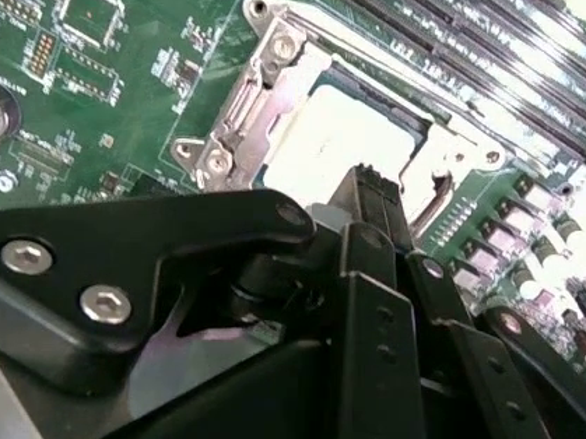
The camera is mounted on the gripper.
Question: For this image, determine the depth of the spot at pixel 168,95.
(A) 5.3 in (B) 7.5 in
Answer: B

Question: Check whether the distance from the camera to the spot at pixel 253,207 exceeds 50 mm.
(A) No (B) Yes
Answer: B

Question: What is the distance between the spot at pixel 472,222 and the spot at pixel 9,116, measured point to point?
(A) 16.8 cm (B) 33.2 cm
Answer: A

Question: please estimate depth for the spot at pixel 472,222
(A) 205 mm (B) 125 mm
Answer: A

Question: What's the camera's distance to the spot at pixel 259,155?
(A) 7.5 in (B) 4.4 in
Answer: A

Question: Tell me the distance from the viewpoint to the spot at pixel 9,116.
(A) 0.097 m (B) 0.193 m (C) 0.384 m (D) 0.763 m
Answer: B

